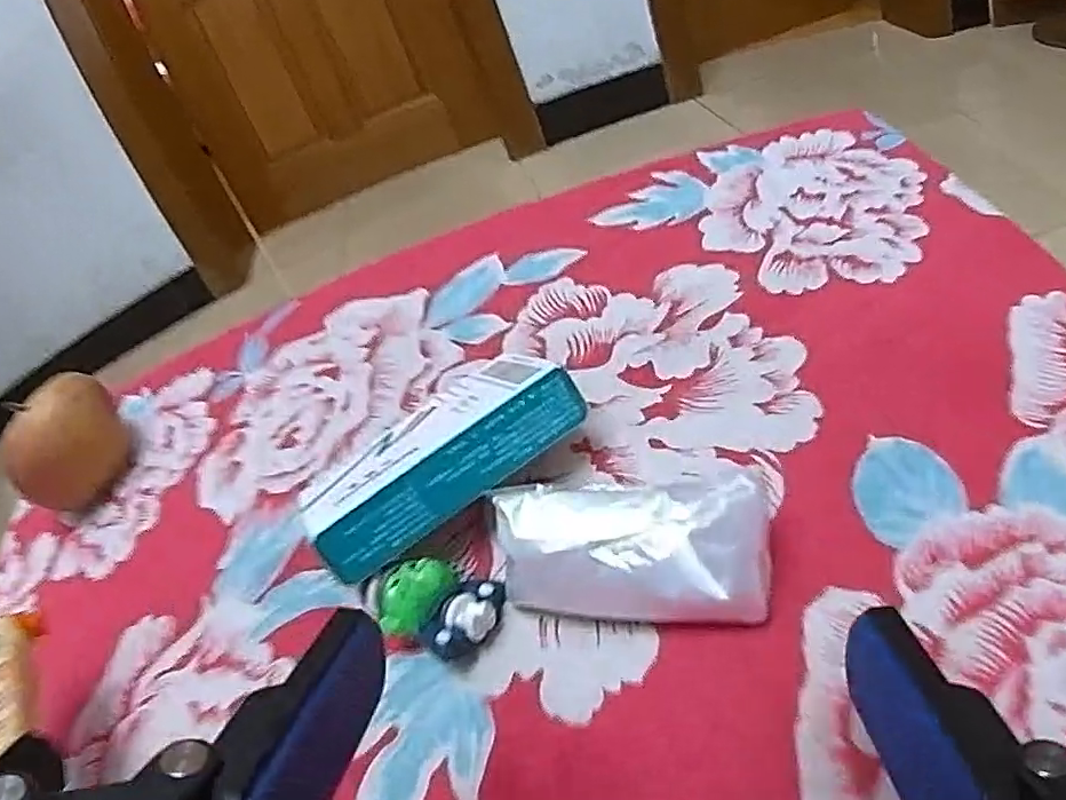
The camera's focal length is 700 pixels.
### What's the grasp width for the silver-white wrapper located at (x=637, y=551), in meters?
The width of the silver-white wrapper located at (x=637, y=551) is 0.035 meters.

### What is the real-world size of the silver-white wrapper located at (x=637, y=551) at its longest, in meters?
The longest visible dimension of the silver-white wrapper located at (x=637, y=551) is 0.067 meters.

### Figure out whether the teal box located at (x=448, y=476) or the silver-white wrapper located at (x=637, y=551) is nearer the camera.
Of the two, the silver-white wrapper located at (x=637, y=551) and the teal box located at (x=448, y=476), the one nearest the camera is the silver-white wrapper.

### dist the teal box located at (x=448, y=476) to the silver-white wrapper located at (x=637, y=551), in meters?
The direct distance between the teal box located at (x=448, y=476) and the silver-white wrapper located at (x=637, y=551) works out to 0.060 meters.

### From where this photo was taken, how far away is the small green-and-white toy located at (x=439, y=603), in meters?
The camera sees the small green-and-white toy located at (x=439, y=603) at a depth of 0.184 meters.

